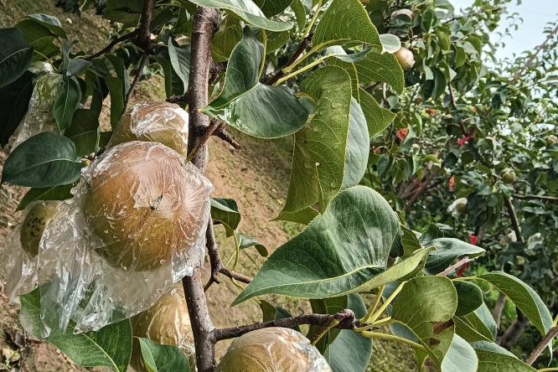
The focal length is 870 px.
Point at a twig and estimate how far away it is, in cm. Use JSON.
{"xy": [292, 322], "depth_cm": 55.5}
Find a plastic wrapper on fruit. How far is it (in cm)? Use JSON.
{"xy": [124, 237], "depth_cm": 53.8}
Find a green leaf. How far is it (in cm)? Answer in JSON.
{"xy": [333, 250], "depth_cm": 54.3}
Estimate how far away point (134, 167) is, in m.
0.54
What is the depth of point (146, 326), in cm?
63.0
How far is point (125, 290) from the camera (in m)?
0.56
